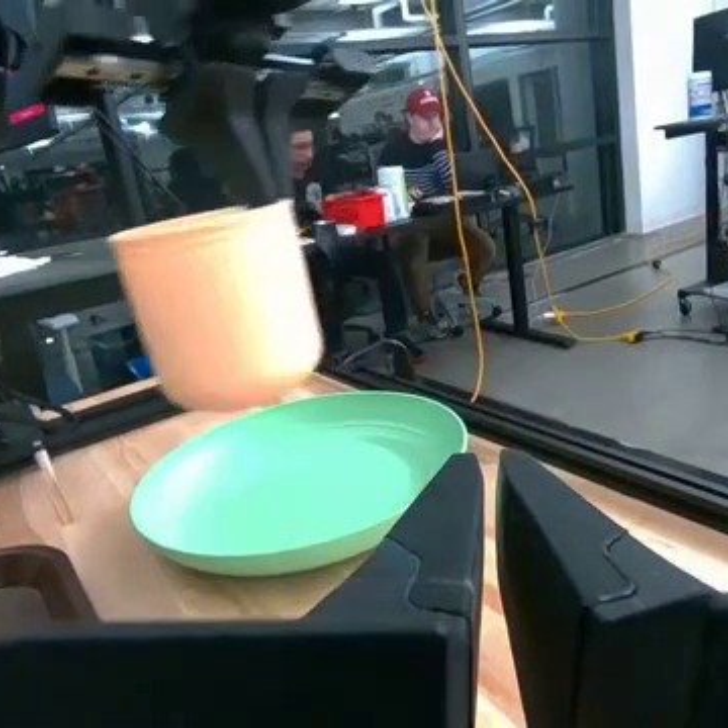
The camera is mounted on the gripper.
**If the camera pans right, does the cup seen at x=213, y=269 leave the frame later or earlier than whatever is at the centre right now?**
earlier

**Sharing only one half of the picture, left or right, which half would mostly show the cup seen at x=213, y=269?**
left

